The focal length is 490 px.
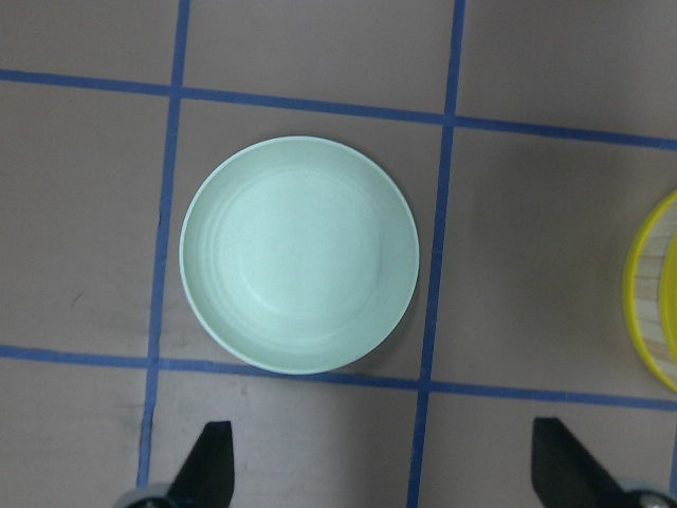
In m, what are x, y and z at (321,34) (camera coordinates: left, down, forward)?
(0.020, -0.198, 0.442)

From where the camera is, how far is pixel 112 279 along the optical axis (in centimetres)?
44.2

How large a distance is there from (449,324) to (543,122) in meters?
0.204

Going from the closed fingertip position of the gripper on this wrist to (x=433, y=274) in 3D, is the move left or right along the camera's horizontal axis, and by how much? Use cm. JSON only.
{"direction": "right", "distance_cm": 7.0}

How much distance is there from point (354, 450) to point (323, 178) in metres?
0.250

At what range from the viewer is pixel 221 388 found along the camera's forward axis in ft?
1.463

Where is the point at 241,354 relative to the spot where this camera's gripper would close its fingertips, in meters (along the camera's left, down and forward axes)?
(0.100, 0.029, 0.264)

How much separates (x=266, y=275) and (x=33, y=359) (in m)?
0.224

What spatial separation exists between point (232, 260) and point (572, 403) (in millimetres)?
340

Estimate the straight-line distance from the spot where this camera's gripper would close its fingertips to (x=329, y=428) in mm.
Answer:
306

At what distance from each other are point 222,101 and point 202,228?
0.383 ft

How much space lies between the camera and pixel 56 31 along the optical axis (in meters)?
0.437

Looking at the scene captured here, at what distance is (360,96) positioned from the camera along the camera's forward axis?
1.452 ft

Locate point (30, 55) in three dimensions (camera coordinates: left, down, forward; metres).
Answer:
(0.281, -0.177, 0.437)

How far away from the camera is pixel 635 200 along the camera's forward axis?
1.474 ft

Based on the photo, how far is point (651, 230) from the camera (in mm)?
434

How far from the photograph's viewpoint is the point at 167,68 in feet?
1.442

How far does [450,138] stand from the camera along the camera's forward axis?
444mm

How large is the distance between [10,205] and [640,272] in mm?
568

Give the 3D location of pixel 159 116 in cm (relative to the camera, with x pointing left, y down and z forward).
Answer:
(16.6, -12.3, 44.0)

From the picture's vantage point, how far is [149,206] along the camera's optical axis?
442mm

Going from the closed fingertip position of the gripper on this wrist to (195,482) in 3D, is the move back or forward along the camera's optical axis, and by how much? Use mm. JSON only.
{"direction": "back", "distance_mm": 46}
